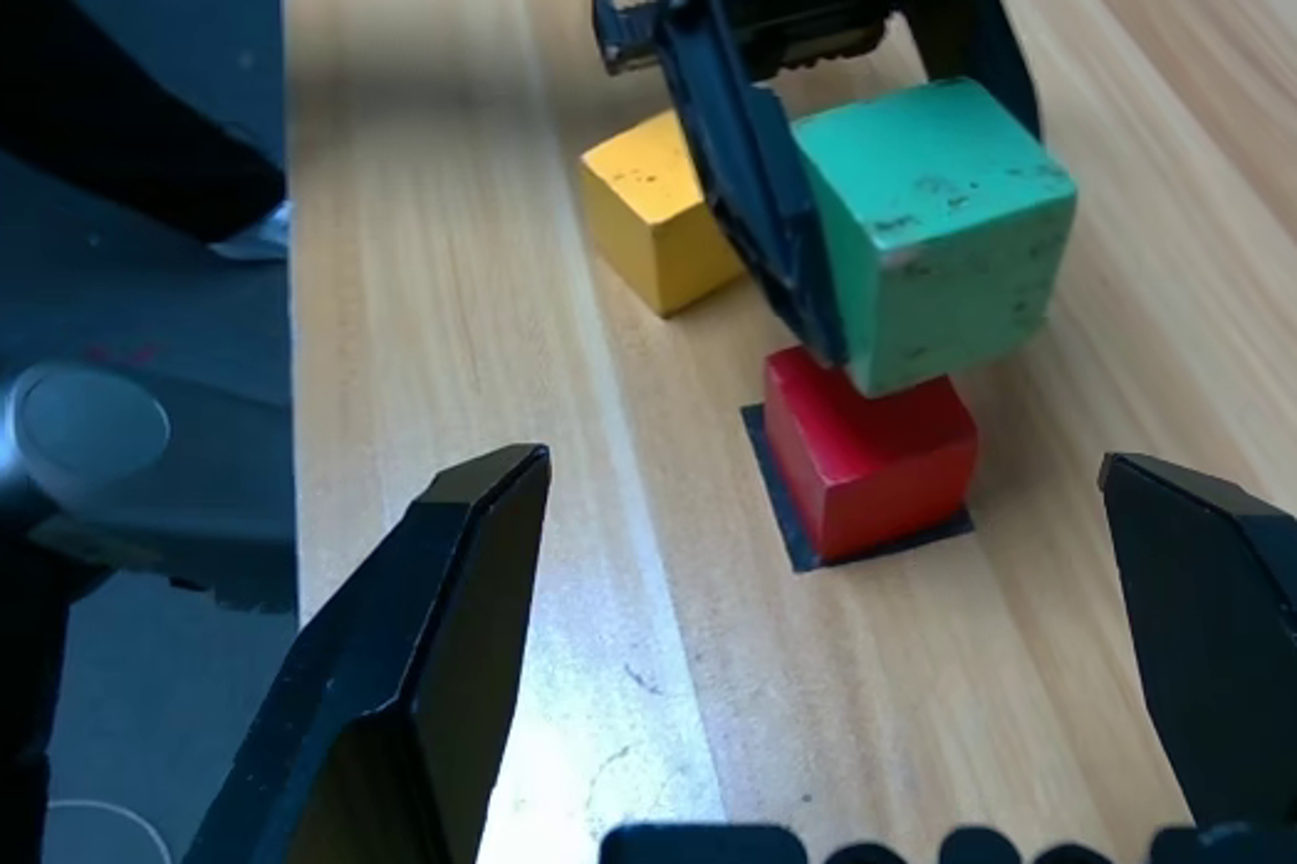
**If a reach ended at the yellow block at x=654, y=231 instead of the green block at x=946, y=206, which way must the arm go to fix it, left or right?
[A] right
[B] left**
A

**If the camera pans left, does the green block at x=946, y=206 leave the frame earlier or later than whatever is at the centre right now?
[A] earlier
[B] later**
A

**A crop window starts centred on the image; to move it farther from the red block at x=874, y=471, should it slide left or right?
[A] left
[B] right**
A

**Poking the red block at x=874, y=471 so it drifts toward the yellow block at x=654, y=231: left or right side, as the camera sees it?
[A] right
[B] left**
A

